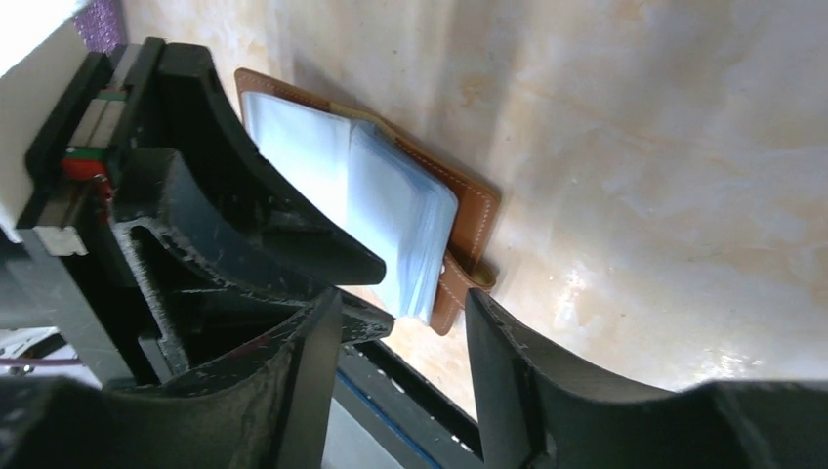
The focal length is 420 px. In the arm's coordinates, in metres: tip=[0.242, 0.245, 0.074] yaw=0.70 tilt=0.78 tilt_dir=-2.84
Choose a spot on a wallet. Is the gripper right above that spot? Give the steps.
Wallet: pixel (467, 273)
Going straight down, the gripper lands at: (497, 226)
Gap right in the picture: about -0.008 m
Gap up in the picture: about -0.026 m
Picture right, in the arm's axes = (cos(yaw), sin(yaw)) = (cos(0.70), sin(0.70)) = (0.765, 0.644)
Picture up, in the arm's axes = (-sin(yaw), cos(yaw)) = (-0.644, 0.765)
Move = gap right * picture right + gap up * picture up = -0.008 * (0.765, 0.644) + (-0.026) * (-0.644, 0.765) = (0.011, -0.025) m
Goal = tip + move = (0.242, 0.245) + (0.011, -0.025) = (0.253, 0.220) m
Distance to move = sqrt(0.011^2 + (-0.025)^2) = 0.027 m
Lined up (within 0.02 m)? 0.027 >= 0.02, so no
